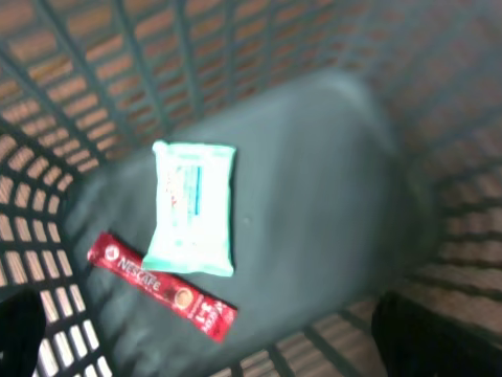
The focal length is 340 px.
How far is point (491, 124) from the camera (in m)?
0.261
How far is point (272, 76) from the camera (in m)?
0.345
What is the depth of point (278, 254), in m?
0.338
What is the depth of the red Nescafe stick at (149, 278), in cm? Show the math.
Real size ≈ 15.6 cm
Edge pixels: (93, 245), (229, 327)
Apparent size = √((229 − 93)² + (327 − 245)²) = 159 px
Depth = focal length × real size ÷ apparent size = 340 × 15.6 ÷ 159 = 33.4 cm
